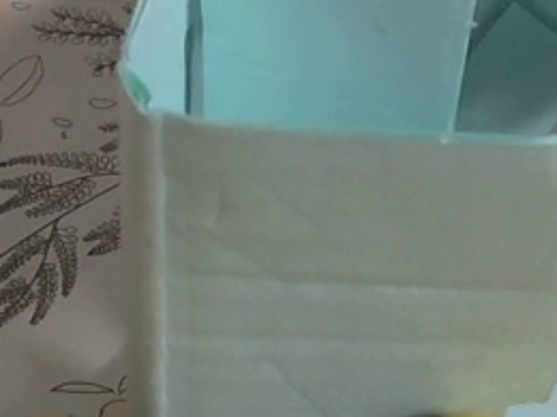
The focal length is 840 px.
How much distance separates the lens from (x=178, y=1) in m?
0.102

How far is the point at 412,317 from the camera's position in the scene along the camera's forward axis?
3.23 inches

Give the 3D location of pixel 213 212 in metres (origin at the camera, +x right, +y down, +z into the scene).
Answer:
(-0.006, 0.000, 0.073)

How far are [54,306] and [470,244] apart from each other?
111mm

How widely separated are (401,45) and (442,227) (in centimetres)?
3.1

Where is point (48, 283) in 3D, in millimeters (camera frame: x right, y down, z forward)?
(-47, 15, 169)

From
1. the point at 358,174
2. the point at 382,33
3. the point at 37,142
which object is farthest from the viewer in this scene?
the point at 37,142

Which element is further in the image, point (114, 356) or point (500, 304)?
point (114, 356)

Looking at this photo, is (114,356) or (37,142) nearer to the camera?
(114,356)

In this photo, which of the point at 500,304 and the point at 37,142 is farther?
the point at 37,142

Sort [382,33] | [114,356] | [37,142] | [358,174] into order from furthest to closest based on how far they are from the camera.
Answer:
1. [37,142]
2. [114,356]
3. [382,33]
4. [358,174]

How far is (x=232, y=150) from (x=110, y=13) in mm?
170

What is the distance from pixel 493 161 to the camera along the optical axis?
71 millimetres

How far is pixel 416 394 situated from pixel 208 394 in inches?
0.84

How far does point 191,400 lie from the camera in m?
0.087

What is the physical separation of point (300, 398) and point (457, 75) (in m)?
0.041

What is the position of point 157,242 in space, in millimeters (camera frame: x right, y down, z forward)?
(-11, 3, 75)

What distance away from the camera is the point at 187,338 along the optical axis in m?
0.082

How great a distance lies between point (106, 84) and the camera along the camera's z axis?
8.27 inches

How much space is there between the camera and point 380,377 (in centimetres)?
8.7

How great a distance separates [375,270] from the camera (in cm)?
7.8

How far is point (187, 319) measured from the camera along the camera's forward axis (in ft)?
0.264
